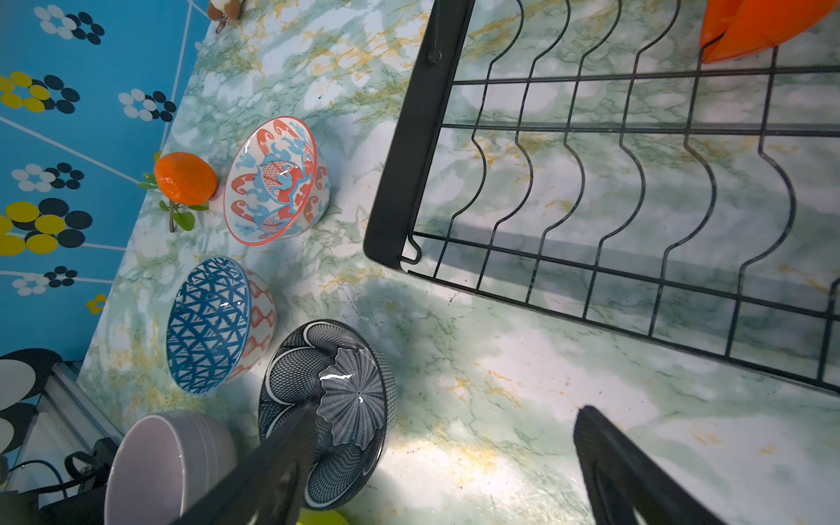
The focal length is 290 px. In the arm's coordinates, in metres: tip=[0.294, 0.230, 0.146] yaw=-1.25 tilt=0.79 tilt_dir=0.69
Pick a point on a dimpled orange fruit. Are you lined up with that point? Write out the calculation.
Dimpled orange fruit: at (185, 176)
Where the gripper would land if lowered vertically: (501, 378)
Offset right in the picture ≈ -0.375 m
Offset up in the picture ≈ 0.209 m
Picture right, in the arm's axes = (cos(yaw), sin(yaw)) = (cos(-1.25), sin(-1.25)) = (0.315, -0.949)
Picture up, in the arm's axes = (-sin(yaw), cos(yaw)) = (0.949, 0.315)
Move = offset right × picture right + offset up × picture up = -0.375 × (0.315, -0.949) + 0.209 × (0.949, 0.315) = (0.080, 0.422) m
New position = tip + move = (0.294, 0.230) + (0.080, 0.422) = (0.374, 0.652) m
Distance to move = √(0.080² + 0.422²) = 0.430 m
Lined up (within 0.02 m)? 0.430 ≥ 0.02, so no
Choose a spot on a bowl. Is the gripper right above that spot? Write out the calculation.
Bowl: at (223, 318)
Where the gripper would land if lowered vertically: (501, 378)
Offset right in the picture ≈ -0.281 m
Offset up in the picture ≈ 0.045 m
Picture right, in the arm's axes = (cos(yaw), sin(yaw)) = (cos(-1.25), sin(-1.25)) = (0.315, -0.949)
Picture up, in the arm's axes = (-sin(yaw), cos(yaw)) = (0.949, 0.315)
Move = offset right × picture right + offset up × picture up = -0.281 × (0.315, -0.949) + 0.045 × (0.949, 0.315) = (-0.046, 0.281) m
New position = tip + move = (0.294, 0.230) + (-0.046, 0.281) = (0.248, 0.511) m
Distance to move = √((-0.046)² + 0.281²) = 0.285 m
Lined up (within 0.02 m)? 0.285 ≥ 0.02, so no
